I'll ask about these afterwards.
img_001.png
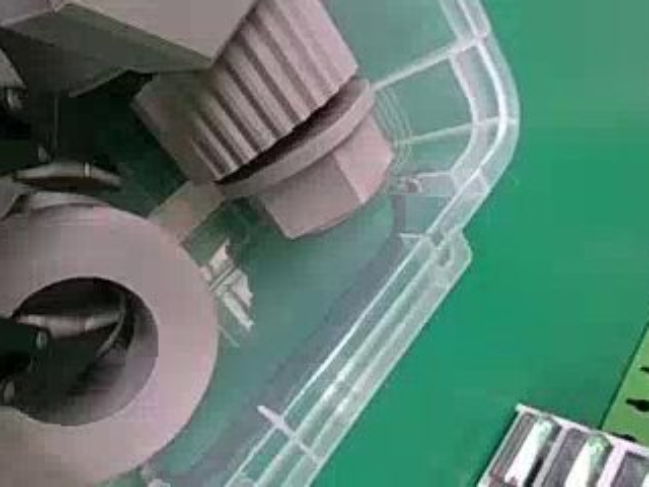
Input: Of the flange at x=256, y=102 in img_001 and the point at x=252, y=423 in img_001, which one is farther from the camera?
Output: Farther: the flange at x=256, y=102 in img_001
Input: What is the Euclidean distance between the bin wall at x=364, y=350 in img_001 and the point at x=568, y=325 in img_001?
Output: Around 42.2 cm, point to point.
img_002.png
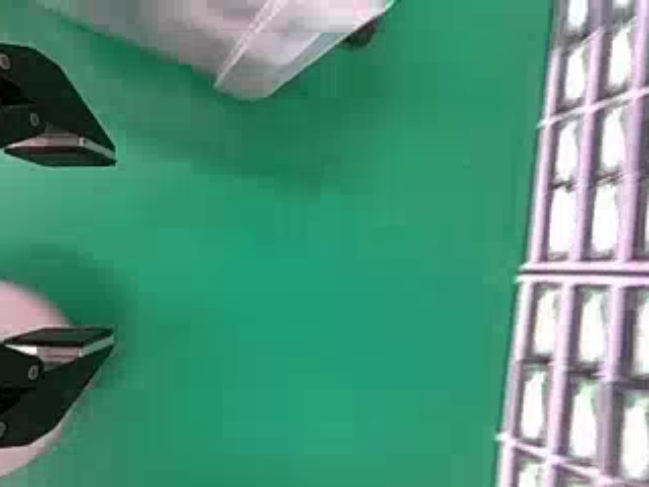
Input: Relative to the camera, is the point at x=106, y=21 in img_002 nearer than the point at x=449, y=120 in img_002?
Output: Yes
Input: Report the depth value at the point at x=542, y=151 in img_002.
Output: The point at x=542, y=151 in img_002 sits about 48.3 cm away.
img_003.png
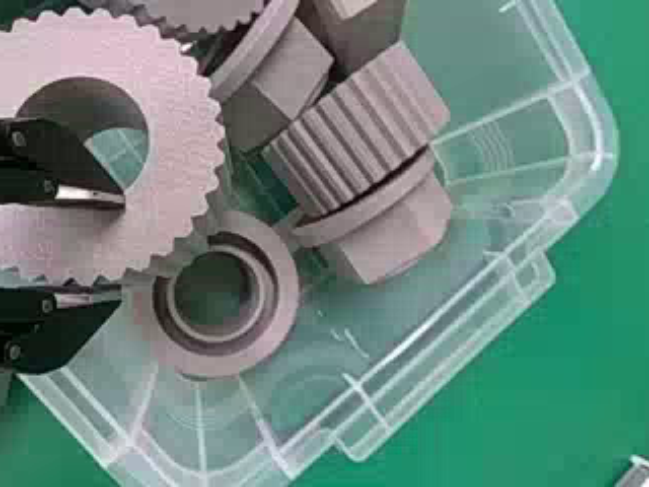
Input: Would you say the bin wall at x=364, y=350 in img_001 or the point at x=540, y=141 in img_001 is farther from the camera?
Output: the point at x=540, y=141 in img_001
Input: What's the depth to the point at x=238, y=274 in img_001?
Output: 26.3 cm, roughly.
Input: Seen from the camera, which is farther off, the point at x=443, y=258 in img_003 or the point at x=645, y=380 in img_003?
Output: The point at x=645, y=380 in img_003, by depth.
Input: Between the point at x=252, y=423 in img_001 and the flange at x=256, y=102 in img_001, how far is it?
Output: Somewhere around 12.3 cm.
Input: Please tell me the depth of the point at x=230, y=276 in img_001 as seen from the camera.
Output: The point at x=230, y=276 in img_001 sits about 26.9 cm away.
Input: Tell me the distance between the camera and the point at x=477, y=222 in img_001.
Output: 41.7 cm, roughly.
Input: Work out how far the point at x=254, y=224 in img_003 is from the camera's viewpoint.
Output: Its depth is about 25.5 cm.
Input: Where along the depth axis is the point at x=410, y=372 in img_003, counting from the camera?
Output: Estimated at 19.7 cm.
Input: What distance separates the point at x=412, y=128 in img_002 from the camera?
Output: 40.7 cm.
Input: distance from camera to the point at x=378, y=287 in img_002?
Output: Approximately 38.1 cm.
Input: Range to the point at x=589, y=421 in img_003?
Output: Looks like 40.3 cm.
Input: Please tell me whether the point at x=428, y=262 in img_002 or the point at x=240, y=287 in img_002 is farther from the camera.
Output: I'd go with the point at x=428, y=262 in img_002.
